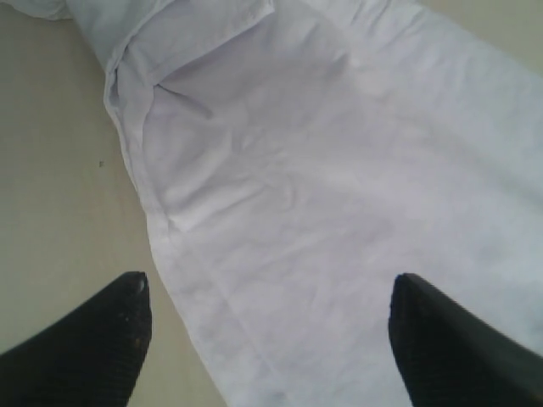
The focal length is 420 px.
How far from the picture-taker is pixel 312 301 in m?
0.223

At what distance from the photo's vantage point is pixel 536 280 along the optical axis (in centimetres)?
19.6

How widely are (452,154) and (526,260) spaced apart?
64 mm

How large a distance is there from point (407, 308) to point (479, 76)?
182mm

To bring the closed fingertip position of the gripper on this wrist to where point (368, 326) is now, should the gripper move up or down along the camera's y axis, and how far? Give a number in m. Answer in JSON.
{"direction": "down", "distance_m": 0.036}

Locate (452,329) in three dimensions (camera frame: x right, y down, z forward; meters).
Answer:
(0.038, 0.029, 0.087)

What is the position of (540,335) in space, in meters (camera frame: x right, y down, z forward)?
(0.120, 0.066, 0.187)

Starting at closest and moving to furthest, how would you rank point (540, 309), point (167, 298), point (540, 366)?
point (540, 366), point (540, 309), point (167, 298)

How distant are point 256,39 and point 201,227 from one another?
0.439 ft

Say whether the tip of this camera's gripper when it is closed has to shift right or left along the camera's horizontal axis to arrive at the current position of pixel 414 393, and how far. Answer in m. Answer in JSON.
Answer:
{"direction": "right", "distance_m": 0.034}

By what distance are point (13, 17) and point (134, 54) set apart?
0.454 ft

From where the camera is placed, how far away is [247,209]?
0.255 m

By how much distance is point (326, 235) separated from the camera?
0.234 meters

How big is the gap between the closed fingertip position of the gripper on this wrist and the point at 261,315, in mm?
115

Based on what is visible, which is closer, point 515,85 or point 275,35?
point 515,85

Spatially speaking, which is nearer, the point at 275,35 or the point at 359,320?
the point at 359,320

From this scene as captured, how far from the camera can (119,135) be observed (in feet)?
0.976

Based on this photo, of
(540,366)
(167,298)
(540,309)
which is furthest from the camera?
(167,298)

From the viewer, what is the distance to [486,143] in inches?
8.85

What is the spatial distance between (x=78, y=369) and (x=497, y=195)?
20.5cm

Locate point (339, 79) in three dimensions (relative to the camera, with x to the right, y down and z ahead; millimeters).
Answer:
(44, -69, 266)

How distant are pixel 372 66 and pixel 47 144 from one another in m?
0.241

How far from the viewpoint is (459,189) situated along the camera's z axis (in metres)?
0.221

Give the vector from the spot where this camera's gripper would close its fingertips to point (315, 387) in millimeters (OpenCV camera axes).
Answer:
(21, 65, 88)

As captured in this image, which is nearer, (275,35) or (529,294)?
(529,294)

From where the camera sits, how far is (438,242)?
21.5cm

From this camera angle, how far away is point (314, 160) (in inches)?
9.94
